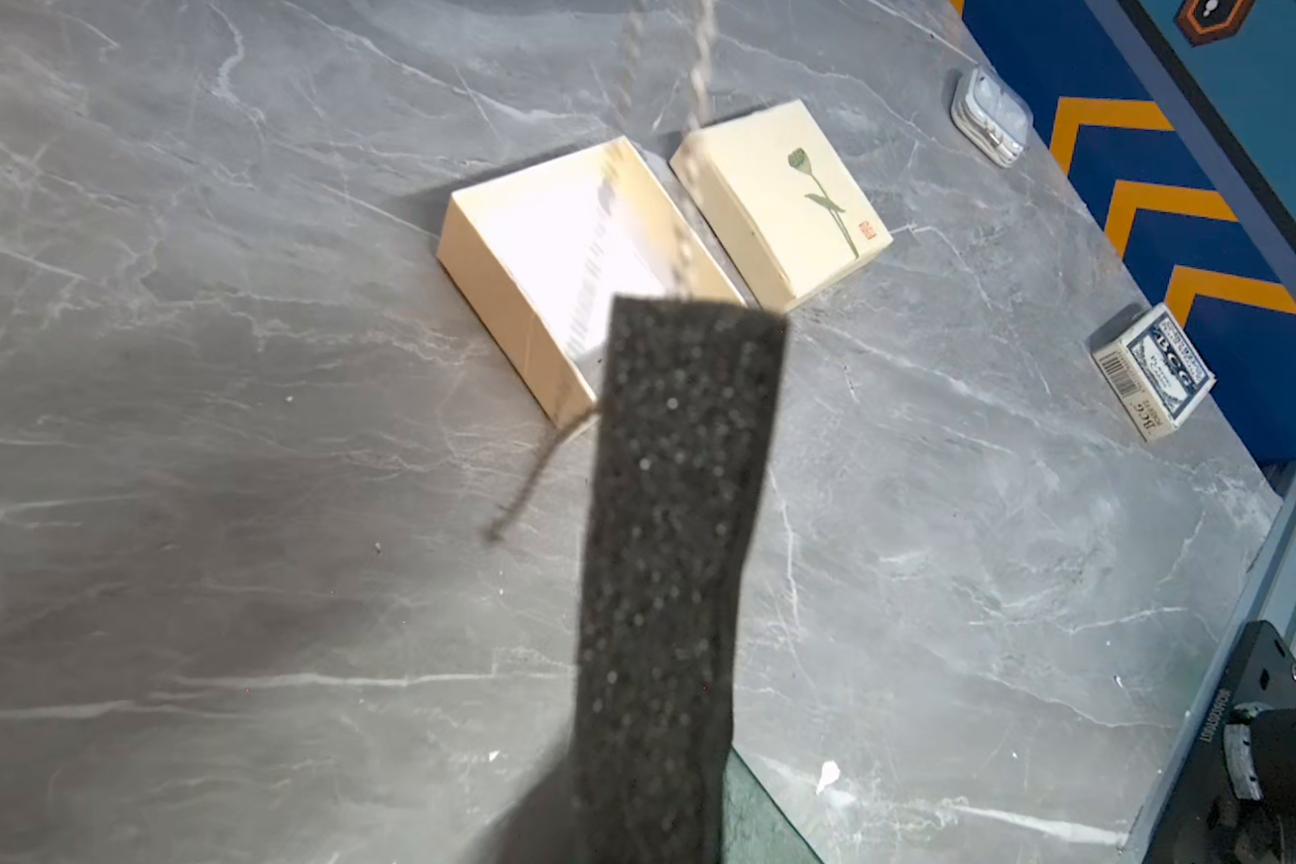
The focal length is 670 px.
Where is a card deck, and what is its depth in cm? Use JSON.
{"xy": [1156, 367], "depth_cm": 44.4}
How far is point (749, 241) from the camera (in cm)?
31.6
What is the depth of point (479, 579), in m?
0.221
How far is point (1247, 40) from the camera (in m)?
0.482
